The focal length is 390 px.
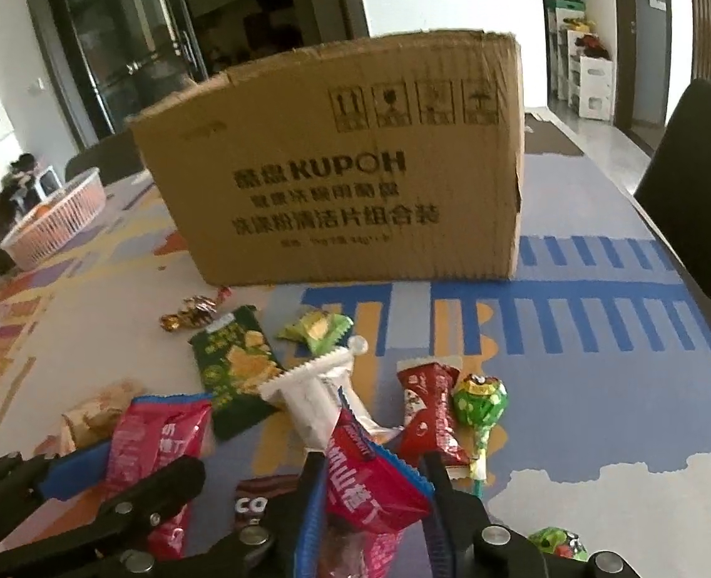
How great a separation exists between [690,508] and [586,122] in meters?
3.56

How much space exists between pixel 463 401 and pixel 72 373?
316 mm

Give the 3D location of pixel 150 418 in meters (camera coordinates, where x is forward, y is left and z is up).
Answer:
(0.149, 0.093, -0.054)

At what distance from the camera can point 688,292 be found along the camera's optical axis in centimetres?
20.0

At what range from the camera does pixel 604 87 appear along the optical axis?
8.262 feet

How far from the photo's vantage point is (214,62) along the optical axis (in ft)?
10.54

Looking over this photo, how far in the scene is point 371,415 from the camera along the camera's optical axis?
0.18 metres

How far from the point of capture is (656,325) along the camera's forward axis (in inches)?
7.33

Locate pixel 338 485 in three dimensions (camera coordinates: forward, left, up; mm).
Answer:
(98, 5, -55)

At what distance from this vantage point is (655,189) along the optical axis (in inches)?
22.17

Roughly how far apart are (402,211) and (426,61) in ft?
0.29

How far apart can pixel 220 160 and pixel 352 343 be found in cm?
13.6

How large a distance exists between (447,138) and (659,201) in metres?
0.66

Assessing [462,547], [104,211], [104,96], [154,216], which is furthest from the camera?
[104,96]

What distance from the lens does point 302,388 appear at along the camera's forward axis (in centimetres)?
17.3

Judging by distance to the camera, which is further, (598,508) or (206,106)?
(206,106)

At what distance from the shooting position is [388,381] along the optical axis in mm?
198

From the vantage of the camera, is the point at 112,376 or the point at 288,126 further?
the point at 112,376

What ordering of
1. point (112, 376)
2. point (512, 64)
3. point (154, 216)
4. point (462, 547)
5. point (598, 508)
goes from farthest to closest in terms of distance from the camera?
point (154, 216), point (112, 376), point (512, 64), point (598, 508), point (462, 547)

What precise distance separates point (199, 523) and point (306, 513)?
0.388 feet

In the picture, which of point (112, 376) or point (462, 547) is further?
point (112, 376)

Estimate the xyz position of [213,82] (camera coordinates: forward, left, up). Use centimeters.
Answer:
(29.0, 12.4, 18.7)

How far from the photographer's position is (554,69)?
3.14m
